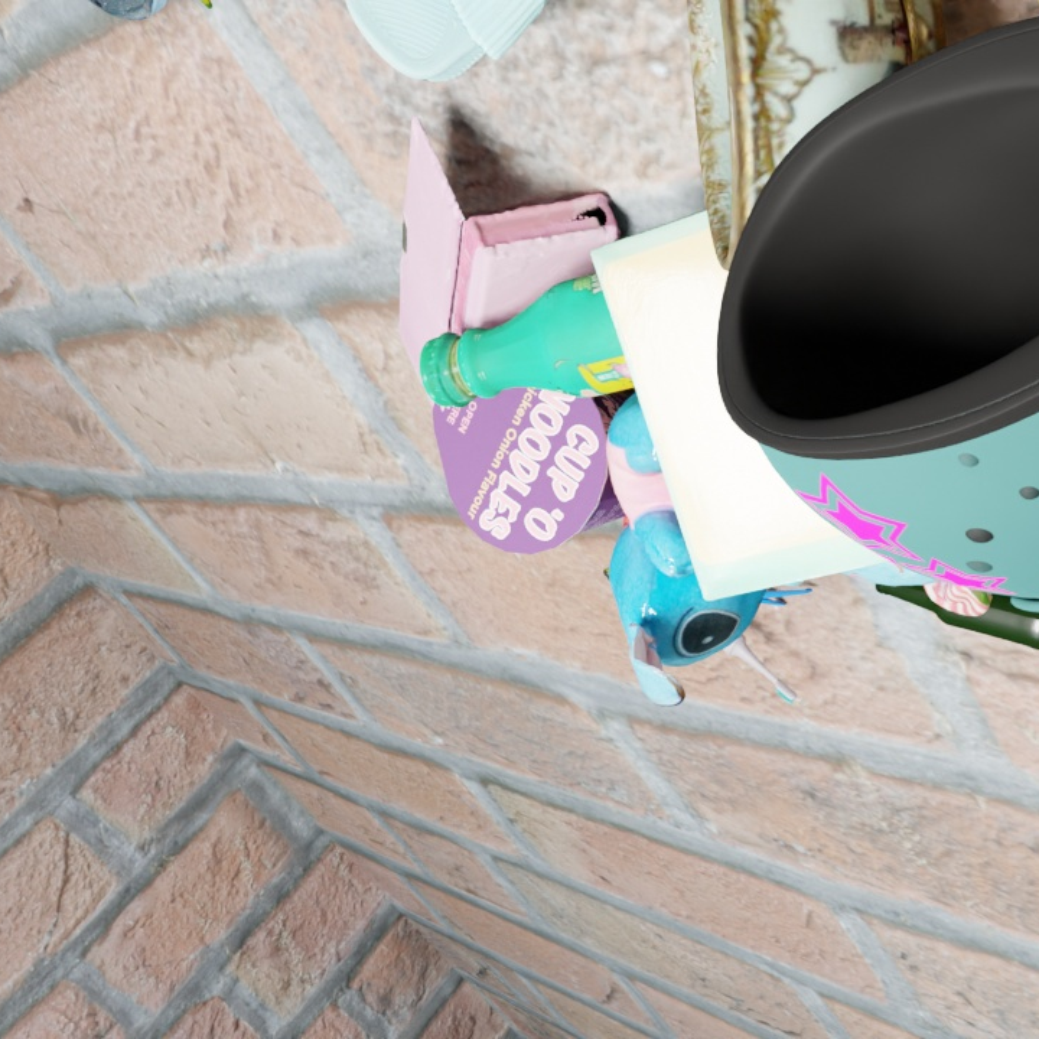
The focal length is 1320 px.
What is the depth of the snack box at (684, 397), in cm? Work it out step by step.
Endpoints: (619, 239), (797, 582)
Actual size: about 19.5 cm
Apparent size = sqrt((797 - 619)^2 + (582 - 239)^2) = 386 px
Depth = focal length * actual size / apparent size = 1320 * 19.5 / 386 = 66.7 cm
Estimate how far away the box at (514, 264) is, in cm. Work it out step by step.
Endpoints: (429, 142), (429, 395)
Actual size: about 16.6 cm
Apparent size = 395 - 142 = 253 px
Depth = focal length * actual size / apparent size = 1320 * 16.6 / 253 = 86.6 cm
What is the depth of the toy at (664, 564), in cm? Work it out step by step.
Endpoints: (632, 396), (707, 658)
Actual size: about 16.3 cm
Apparent size = sqrt((707 - 632)^2 + (658 - 396)^2) = 273 px
Depth = focal length * actual size / apparent size = 1320 * 16.3 / 273 = 78.8 cm
